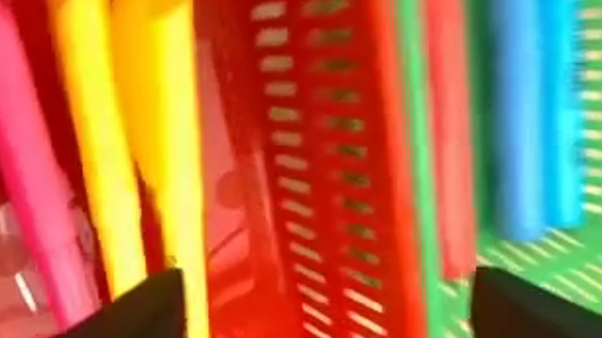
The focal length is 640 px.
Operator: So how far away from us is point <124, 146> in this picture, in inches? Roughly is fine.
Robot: 5
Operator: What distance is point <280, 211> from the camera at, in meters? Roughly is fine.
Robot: 0.19
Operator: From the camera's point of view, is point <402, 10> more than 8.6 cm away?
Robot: yes
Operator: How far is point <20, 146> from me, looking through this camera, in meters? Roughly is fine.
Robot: 0.13
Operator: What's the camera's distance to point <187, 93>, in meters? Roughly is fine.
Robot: 0.13
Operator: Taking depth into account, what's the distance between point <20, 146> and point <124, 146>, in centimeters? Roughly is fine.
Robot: 2
